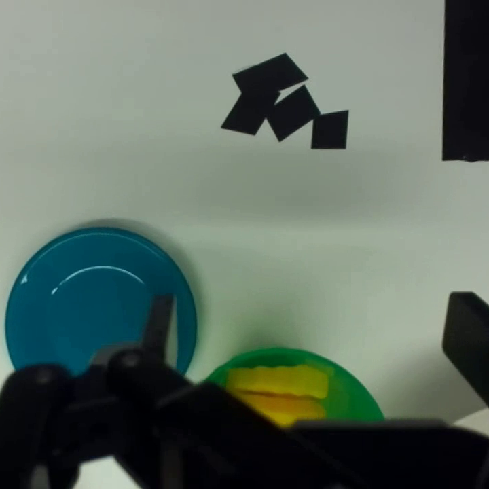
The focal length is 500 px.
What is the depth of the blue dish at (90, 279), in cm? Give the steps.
Actual span ≈ 9.6 cm
Opposite edges: (8, 302), (193, 299)
Span in pixels = √((193 − 8)² + (302 − 299)²) = 185 px
Depth = focal length × actual span ÷ span in pixels = 500 × 9.6 ÷ 185 = 25.9 cm
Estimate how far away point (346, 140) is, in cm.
25.4
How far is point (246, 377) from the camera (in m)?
0.206
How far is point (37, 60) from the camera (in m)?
0.263
